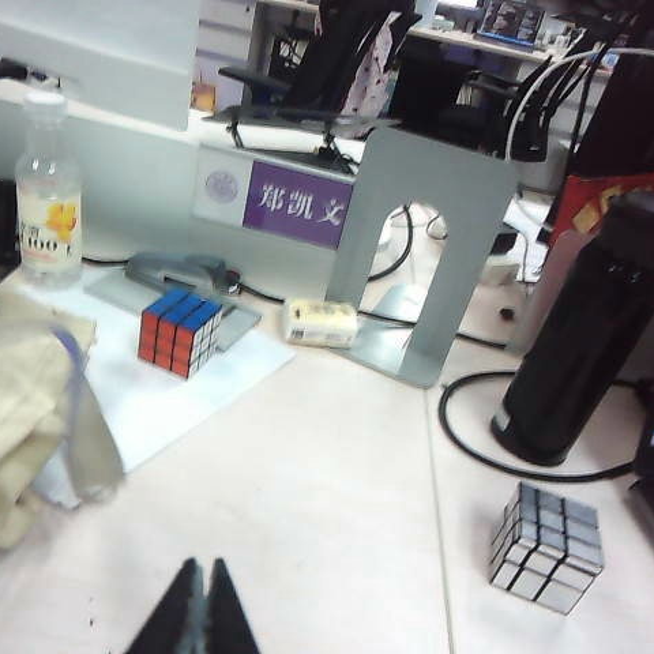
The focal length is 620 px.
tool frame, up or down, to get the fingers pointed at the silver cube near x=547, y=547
down
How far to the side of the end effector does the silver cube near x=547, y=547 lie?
right: 203 mm
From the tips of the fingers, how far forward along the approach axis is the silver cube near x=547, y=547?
about 230 mm
